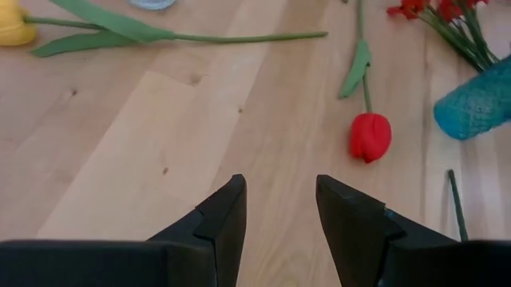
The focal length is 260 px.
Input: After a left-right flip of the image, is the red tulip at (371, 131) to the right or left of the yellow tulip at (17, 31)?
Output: left
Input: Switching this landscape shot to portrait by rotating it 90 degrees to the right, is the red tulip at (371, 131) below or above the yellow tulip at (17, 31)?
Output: below
